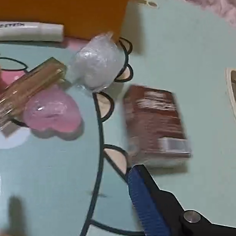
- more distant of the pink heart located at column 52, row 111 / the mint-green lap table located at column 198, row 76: The mint-green lap table
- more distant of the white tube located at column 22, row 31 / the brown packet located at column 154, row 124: The white tube
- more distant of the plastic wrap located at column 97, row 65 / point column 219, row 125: Point column 219, row 125
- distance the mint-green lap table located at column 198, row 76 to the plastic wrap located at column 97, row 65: 12 centimeters
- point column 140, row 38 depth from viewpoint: 25 centimeters
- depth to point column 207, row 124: 21 centimeters
